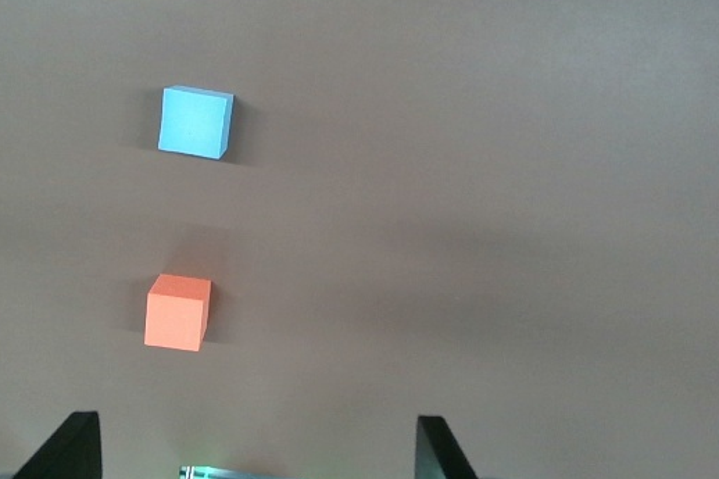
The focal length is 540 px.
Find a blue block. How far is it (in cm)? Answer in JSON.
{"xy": [195, 124], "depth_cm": 51.6}
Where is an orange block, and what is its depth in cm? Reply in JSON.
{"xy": [176, 315], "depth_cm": 58.0}
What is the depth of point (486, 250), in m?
0.627
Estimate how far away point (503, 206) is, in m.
0.611
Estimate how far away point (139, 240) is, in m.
0.615
